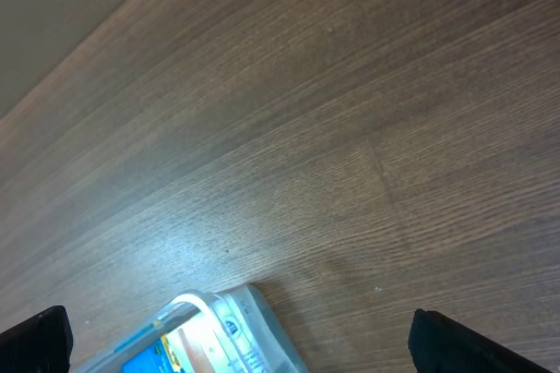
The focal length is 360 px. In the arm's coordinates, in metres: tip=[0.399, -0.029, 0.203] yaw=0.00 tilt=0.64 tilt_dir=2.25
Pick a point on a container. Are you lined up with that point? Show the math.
Container: at (213, 345)
Where the gripper would land if lowered vertically: (364, 251)
Gap right in the image ≈ -0.114 m
Gap up in the image ≈ -0.078 m
Image right, in the arm's axes = (cos(yaw), sin(yaw)) = (cos(0.00), sin(0.00)) = (1.000, 0.000)
Image up, in the arm's axes = (-sin(yaw), cos(yaw)) = (0.000, 1.000)
Move = gap right × image right + gap up × image up = -0.114 × (1.000, 0.000) + (-0.078) × (0.000, 1.000) = (-0.114, -0.078) m
New position = tip + move = (0.399, -0.029) + (-0.114, -0.078) = (0.285, -0.107) m
Distance to move = √((-0.114)² + (-0.078)²) = 0.138 m
Lined up (within 0.02 m)? 0.138 ≥ 0.02, so no
